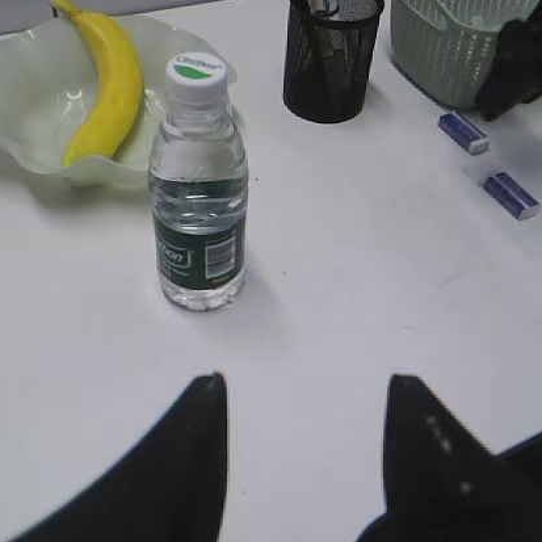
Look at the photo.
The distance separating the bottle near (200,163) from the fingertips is 246 mm.
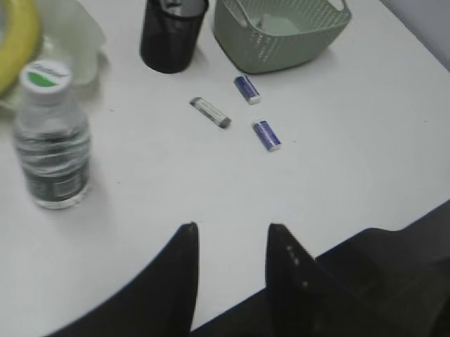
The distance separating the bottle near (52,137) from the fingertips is 191 mm.
